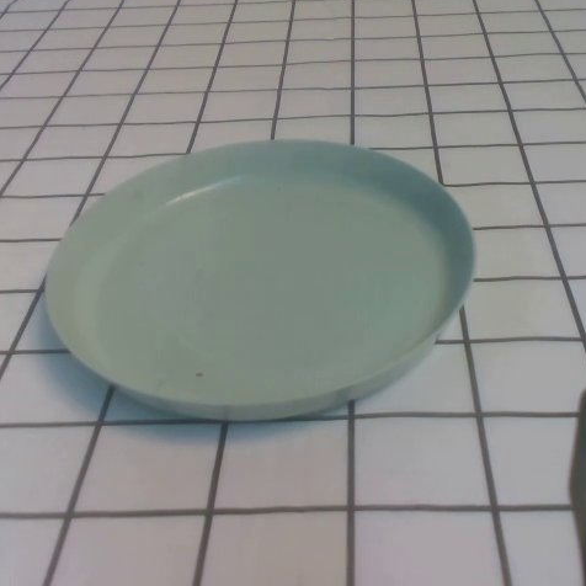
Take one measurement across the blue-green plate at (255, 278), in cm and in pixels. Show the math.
True size ≈ 18.7 cm
Edge pixels: (48, 305), (474, 255)
Apparent size = √((474 − 48)² + (305 − 255)²) = 429 px
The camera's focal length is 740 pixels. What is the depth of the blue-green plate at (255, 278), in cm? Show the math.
Depth = focal length × true size ÷ apparent size = 740 × 18.7 ÷ 429 = 32.3 cm
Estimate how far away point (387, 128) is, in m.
0.47
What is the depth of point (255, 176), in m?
0.41
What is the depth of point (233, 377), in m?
0.30
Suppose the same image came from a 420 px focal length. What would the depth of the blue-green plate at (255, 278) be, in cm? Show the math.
Depth = focal length × true size ÷ apparent size = 420 × 18.7 ÷ 429 = 18.3 cm
